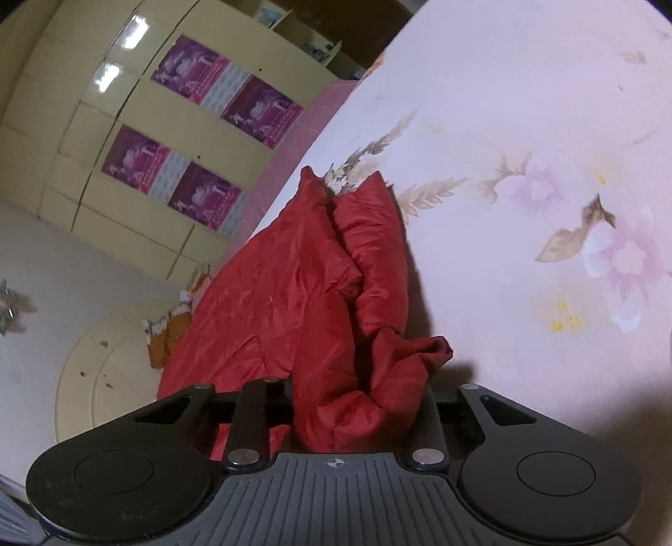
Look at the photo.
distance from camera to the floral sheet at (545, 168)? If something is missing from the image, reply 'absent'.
Approximately 5.3 inches.
